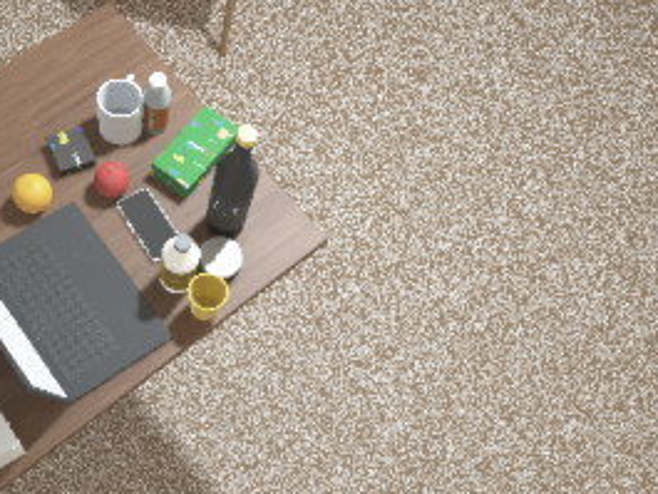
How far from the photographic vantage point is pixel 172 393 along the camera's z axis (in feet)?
7.21

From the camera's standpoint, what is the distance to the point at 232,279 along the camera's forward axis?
1.46 m

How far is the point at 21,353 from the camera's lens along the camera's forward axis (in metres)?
1.18

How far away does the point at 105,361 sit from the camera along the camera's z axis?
1331mm

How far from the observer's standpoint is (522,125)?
289.8 cm

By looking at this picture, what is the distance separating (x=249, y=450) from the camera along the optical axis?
7.160ft

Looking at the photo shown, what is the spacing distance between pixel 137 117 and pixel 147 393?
3.171ft

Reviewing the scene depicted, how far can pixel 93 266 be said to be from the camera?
55.18 inches

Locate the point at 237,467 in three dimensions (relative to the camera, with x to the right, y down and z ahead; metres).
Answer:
(-0.254, 0.619, 2.152)

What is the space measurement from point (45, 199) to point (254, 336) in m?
1.04

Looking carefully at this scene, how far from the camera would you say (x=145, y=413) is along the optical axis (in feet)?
7.06

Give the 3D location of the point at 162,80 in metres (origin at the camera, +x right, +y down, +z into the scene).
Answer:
(-0.307, -0.305, 1.455)

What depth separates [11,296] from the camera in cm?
133.8

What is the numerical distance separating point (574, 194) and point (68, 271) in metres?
1.92

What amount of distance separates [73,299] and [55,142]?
1.054 feet

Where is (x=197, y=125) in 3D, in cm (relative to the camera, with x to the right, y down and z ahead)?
(-25.9, -23.7, 154.9)
